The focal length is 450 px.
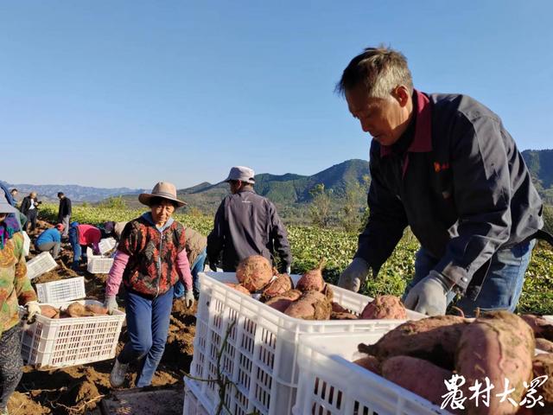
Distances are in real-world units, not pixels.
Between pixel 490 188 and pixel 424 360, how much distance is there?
1015 mm

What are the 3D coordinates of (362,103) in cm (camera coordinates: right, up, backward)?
(39, 47, -204)

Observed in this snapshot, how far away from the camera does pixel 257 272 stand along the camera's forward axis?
7.55 feet

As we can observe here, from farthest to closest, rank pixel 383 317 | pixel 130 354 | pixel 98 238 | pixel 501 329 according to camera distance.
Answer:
pixel 98 238 → pixel 130 354 → pixel 383 317 → pixel 501 329

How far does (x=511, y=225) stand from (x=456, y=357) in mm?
1282

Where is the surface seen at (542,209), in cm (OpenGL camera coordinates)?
(132, -1, -225)

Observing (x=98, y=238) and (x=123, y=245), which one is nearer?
(x=123, y=245)

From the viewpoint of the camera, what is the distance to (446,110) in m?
2.13

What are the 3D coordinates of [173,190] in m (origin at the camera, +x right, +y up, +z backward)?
(-0.90, 0.15, -3.97)

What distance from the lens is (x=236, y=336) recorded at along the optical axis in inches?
66.7

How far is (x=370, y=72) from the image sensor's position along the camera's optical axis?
77.5 inches

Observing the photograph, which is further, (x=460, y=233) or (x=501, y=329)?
(x=460, y=233)

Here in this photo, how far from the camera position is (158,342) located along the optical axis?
155 inches

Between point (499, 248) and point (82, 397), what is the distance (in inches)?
124

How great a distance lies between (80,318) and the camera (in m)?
4.48

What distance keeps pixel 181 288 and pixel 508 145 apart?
612 cm

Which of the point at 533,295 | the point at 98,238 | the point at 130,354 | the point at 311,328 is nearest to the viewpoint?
the point at 311,328

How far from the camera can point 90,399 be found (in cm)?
312

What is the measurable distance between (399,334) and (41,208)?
37600 millimetres

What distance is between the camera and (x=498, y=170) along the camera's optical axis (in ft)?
6.28

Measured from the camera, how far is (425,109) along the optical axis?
2.18 metres

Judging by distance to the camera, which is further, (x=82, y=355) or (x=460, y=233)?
(x=82, y=355)

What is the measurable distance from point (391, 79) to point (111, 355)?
13.6ft
